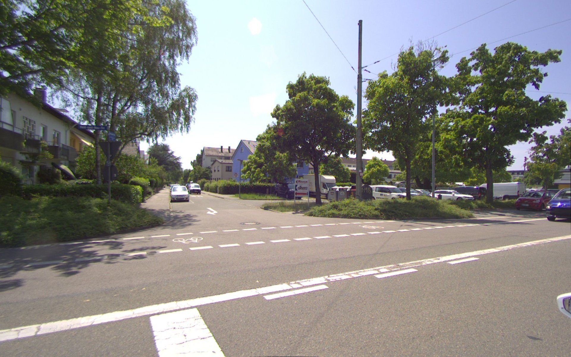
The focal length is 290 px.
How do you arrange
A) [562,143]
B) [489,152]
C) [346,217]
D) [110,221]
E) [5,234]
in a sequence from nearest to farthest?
[5,234] → [110,221] → [346,217] → [489,152] → [562,143]

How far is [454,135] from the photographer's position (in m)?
25.7

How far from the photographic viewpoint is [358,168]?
55.0 ft

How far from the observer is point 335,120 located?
73.7ft

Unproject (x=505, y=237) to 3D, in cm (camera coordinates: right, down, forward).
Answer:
(639, 161, 859)

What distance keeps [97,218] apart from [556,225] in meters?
16.6

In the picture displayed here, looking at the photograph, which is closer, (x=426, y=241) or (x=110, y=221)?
(x=426, y=241)

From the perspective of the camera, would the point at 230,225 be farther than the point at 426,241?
Yes

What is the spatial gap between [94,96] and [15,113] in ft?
25.0

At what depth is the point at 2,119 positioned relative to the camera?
48.0ft

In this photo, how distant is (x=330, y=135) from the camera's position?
83.2ft

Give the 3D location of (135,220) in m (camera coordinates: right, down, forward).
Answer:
(-5.30, 1.31, 10.16)

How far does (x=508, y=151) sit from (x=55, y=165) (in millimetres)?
35921

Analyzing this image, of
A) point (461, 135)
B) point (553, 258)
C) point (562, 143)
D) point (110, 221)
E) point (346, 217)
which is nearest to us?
point (553, 258)

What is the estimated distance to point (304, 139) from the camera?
2404 cm

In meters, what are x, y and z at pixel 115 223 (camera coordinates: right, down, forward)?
(-5.58, 1.33, 9.47)

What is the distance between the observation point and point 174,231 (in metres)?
9.05

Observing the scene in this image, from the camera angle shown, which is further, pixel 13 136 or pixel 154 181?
pixel 154 181

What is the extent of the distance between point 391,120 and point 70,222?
17.5m

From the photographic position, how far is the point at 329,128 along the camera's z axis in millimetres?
23415

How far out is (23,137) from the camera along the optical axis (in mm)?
16754

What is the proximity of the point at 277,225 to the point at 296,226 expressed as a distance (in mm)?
648

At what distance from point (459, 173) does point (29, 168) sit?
192 feet
